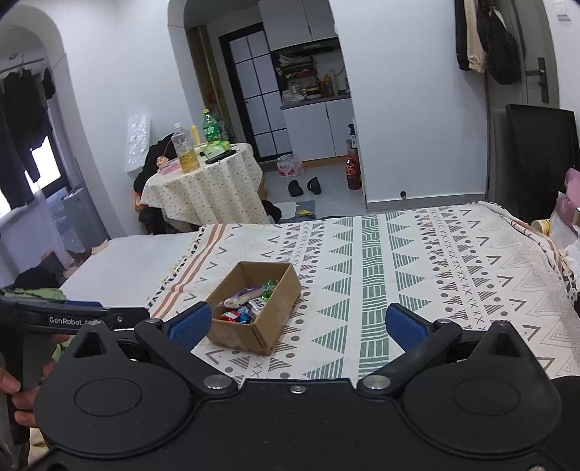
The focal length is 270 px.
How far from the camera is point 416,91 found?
139.7 centimetres

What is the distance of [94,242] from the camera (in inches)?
78.31

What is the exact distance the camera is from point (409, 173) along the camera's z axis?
1706mm

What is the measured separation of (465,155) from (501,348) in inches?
75.25

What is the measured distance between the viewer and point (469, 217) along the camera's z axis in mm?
740

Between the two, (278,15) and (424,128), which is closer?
(424,128)

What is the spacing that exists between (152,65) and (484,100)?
7.792 feet

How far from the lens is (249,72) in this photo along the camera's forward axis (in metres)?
3.030

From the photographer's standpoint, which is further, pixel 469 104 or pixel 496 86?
pixel 469 104

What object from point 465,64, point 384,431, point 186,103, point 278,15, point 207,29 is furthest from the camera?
point 207,29

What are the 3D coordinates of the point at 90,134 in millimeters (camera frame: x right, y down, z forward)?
(-1399, -696, 1327)

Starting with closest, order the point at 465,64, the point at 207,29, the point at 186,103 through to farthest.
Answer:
the point at 465,64, the point at 186,103, the point at 207,29

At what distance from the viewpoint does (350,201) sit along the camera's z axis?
2097 millimetres

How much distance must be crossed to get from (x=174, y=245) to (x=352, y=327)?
856mm

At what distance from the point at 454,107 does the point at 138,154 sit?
7.299 feet

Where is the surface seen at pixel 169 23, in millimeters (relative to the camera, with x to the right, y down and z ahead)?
(-962, -1610, 1363)

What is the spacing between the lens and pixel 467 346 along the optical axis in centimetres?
7.5

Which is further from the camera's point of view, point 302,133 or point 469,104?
point 302,133

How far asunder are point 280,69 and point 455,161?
243.7 centimetres

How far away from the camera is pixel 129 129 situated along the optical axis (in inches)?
65.38

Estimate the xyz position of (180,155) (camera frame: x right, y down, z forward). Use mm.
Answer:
(-514, -360, 1070)

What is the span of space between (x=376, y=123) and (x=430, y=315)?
1419 millimetres

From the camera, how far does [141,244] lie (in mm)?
1168
